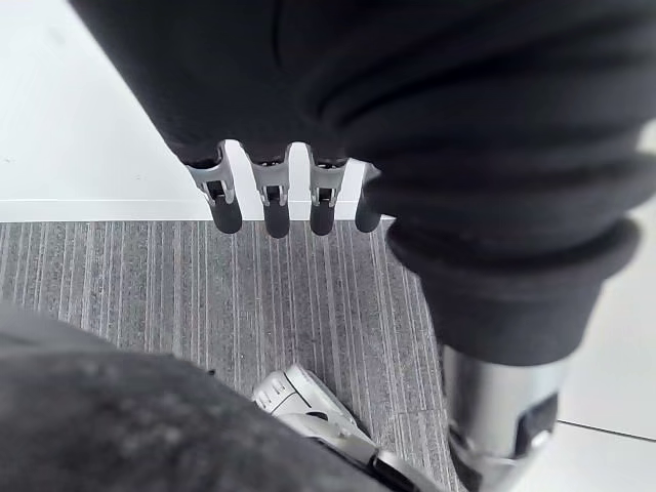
Prompt: I'd like the distance from the camera to the surface at x=197, y=264.
Response: ~61.0 cm

Prompt: I'd like the distance from the camera to the surface at x=14, y=204.
Response: ~51.6 cm

Prompt: I'd like the distance from the camera to the surface at x=176, y=297.
Response: ~59.3 cm

